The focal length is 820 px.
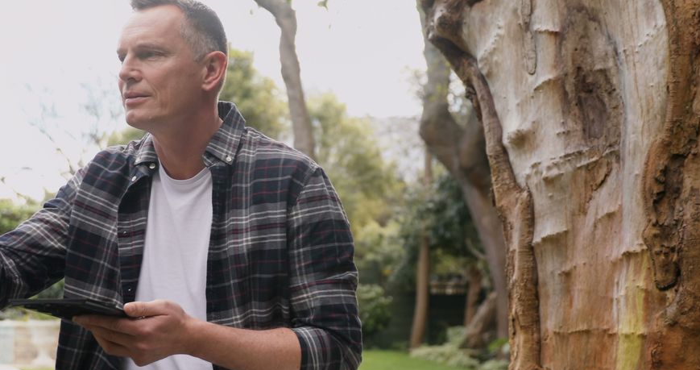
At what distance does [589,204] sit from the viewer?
6.06 feet

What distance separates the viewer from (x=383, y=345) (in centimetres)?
1825

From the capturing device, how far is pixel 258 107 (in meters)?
17.6

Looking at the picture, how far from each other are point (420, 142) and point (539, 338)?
20.2 meters

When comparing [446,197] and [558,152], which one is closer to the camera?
[558,152]

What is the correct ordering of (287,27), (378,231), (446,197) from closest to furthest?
(287,27), (446,197), (378,231)

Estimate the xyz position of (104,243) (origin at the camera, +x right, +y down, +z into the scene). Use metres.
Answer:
(-0.64, 0.15, 2.12)

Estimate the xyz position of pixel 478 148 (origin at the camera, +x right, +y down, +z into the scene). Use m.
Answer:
(1.59, -0.45, 10.24)

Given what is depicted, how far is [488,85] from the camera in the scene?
214 centimetres

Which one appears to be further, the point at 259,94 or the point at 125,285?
the point at 259,94

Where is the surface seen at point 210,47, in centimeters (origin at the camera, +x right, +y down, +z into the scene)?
(-37, -37, 221)

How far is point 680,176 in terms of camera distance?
1639mm

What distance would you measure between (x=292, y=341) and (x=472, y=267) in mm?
15681

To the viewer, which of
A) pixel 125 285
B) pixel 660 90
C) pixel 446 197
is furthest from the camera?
pixel 446 197

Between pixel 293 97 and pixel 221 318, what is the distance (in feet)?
19.6

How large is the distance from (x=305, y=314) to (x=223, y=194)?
0.39 meters

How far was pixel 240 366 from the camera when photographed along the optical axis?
1753 millimetres

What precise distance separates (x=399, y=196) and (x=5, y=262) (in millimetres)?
22221

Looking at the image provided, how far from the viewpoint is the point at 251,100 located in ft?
57.4

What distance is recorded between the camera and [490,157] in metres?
2.11

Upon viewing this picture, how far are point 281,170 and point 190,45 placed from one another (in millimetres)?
412

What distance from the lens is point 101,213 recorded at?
2154mm

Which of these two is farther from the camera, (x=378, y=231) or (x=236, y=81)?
(x=378, y=231)
